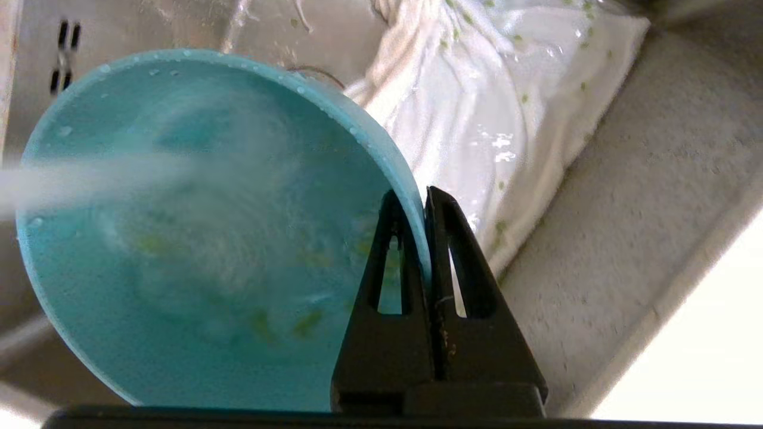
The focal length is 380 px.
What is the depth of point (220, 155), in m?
0.15
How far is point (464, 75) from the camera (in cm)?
39.5
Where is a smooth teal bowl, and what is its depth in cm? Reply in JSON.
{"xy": [194, 277], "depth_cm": 16.0}
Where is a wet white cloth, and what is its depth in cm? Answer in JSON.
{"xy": [489, 87], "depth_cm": 39.8}
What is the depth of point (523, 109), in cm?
40.4
